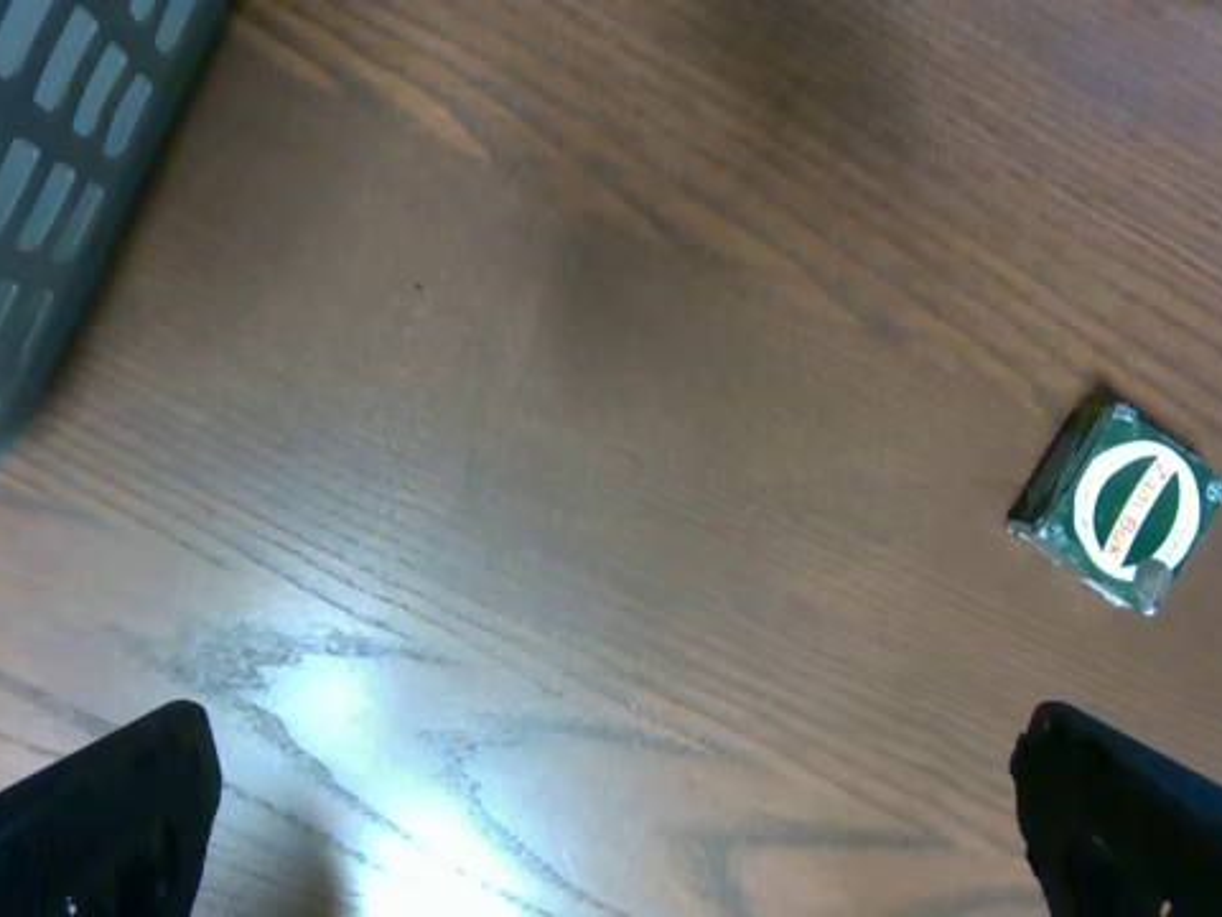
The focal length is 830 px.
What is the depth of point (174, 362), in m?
0.304
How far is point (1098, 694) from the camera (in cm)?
35.7
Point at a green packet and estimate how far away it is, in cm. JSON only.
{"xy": [1121, 500], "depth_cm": 32.6}
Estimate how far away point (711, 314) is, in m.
0.329
